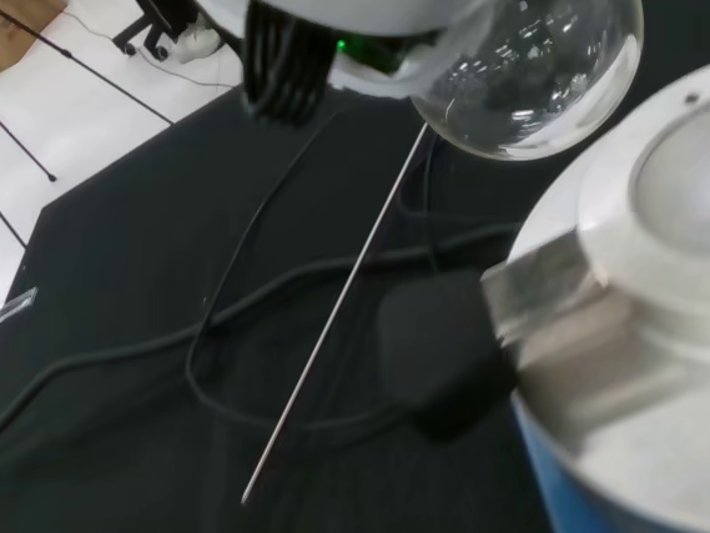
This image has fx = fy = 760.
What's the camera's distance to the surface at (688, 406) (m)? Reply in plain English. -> The surface at (688, 406) has a depth from the camera of 0.172 metres.
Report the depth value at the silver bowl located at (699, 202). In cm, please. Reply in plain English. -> Relative to the camera, the silver bowl located at (699, 202) sits at a depth of 17.6 centimetres.
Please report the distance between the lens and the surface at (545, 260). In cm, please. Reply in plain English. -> The surface at (545, 260) has a depth from the camera of 19.2 centimetres.
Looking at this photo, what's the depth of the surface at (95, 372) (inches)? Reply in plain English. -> From where the picture was taken, the surface at (95, 372) is about 19.8 inches away.
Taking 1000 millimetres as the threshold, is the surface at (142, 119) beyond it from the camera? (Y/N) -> Y
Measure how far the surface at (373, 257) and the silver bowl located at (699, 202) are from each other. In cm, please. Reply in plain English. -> The distance separating the surface at (373, 257) and the silver bowl located at (699, 202) is roughly 25.7 centimetres.
